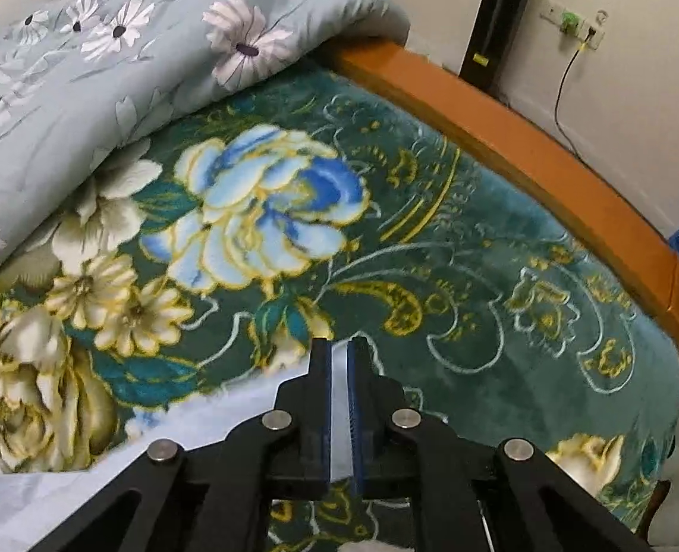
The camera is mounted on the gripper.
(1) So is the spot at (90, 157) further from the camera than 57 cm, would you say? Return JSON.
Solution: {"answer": false}
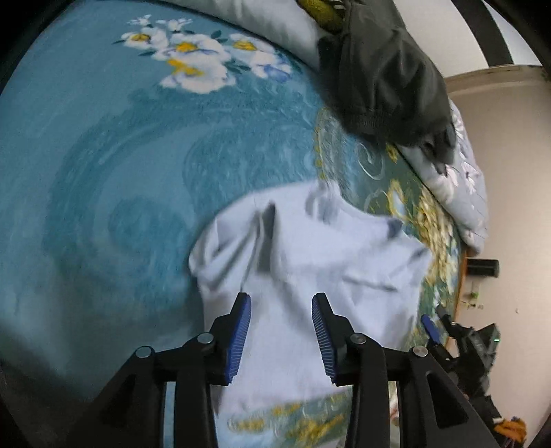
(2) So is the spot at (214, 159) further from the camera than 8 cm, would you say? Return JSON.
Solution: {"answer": true}
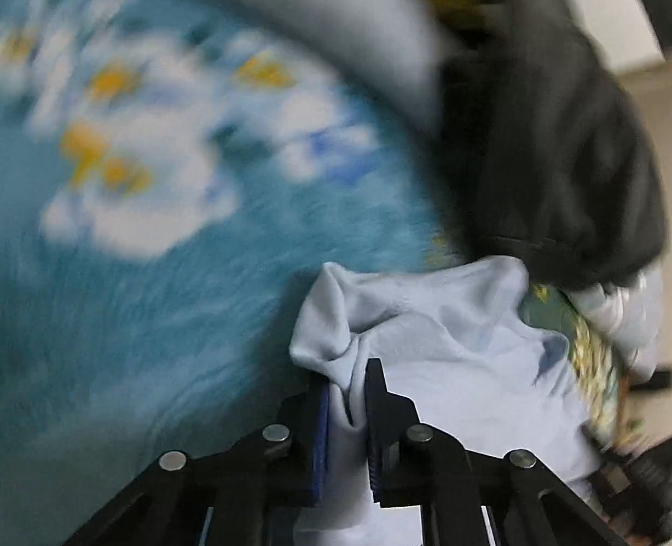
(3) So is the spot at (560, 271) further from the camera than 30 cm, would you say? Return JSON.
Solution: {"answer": false}
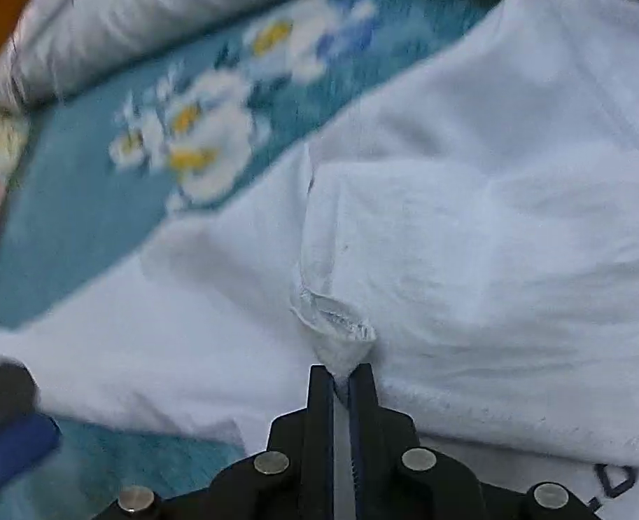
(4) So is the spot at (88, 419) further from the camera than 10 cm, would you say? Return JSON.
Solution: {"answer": true}
